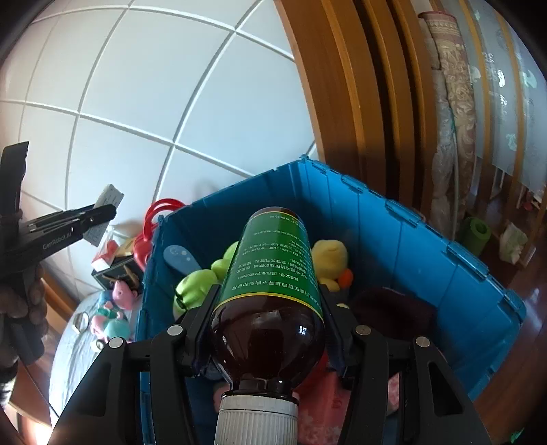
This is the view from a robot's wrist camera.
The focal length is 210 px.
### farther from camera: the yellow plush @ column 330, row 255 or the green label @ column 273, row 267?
The yellow plush.

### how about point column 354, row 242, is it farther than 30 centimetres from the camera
Yes.

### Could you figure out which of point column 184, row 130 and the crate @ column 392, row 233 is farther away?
Point column 184, row 130.

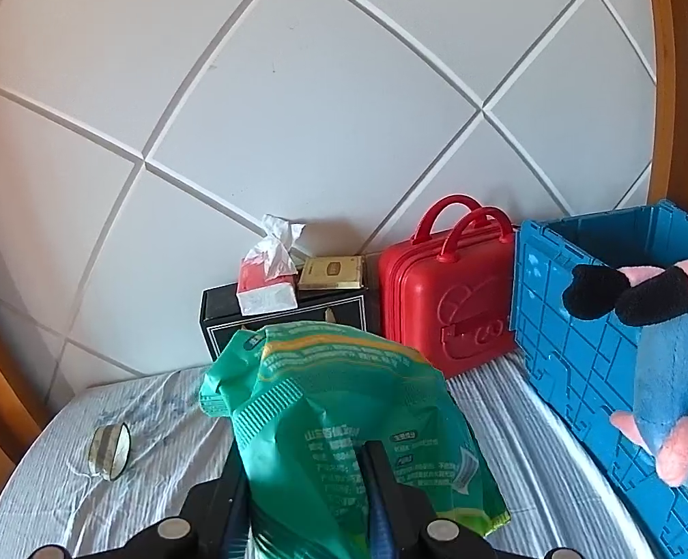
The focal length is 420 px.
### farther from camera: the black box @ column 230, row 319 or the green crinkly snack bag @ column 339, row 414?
The black box.

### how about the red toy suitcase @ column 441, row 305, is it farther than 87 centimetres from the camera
No.

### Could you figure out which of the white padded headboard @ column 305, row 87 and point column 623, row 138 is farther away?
Point column 623, row 138.

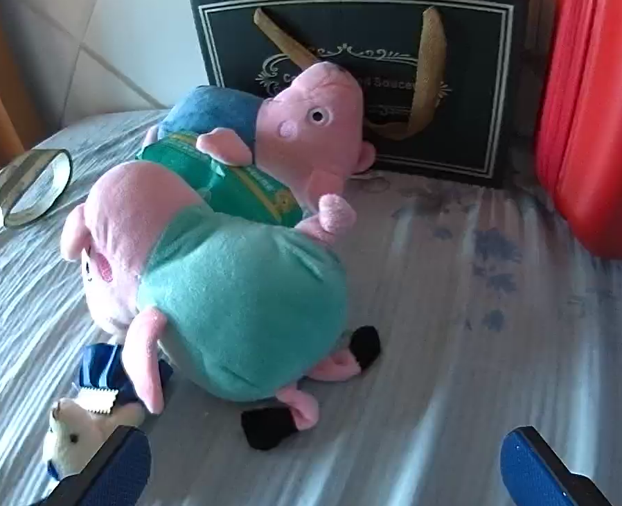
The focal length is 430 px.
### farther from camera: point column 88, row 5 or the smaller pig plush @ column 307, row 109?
Point column 88, row 5.

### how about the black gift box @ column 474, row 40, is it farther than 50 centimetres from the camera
No.

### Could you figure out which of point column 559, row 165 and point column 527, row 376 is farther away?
Point column 559, row 165.

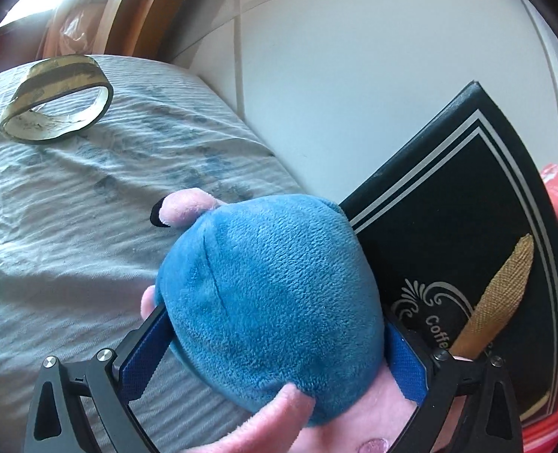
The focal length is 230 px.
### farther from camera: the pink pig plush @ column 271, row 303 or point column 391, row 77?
Point column 391, row 77.

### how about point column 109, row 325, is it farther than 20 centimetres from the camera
No.

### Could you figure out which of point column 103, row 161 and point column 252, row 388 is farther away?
Point column 103, row 161.

